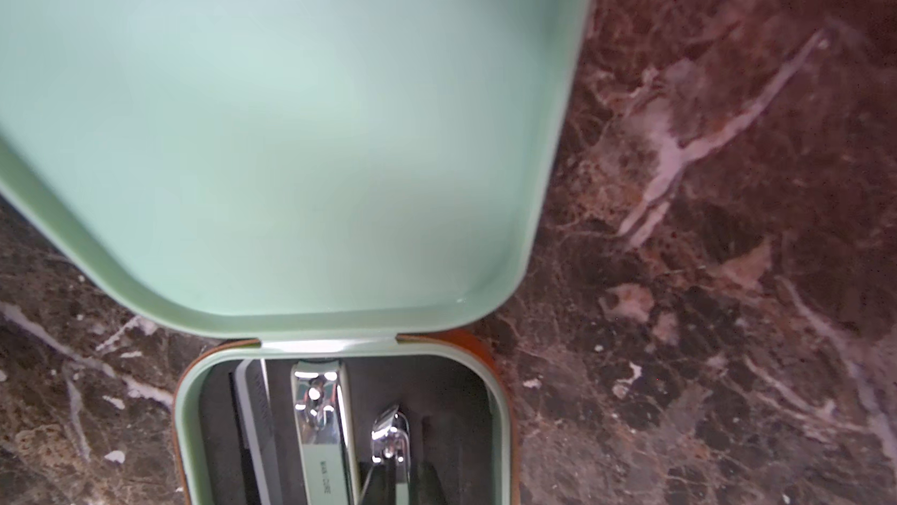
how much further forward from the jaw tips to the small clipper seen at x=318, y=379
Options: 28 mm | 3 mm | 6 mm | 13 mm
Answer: 28 mm
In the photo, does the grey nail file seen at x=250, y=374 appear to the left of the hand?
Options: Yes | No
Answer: Yes
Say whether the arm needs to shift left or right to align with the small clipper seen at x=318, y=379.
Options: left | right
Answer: left
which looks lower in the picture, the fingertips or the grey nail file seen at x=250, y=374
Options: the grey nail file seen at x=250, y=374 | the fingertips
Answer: the fingertips
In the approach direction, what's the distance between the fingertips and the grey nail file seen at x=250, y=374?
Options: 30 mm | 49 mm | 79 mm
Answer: 30 mm
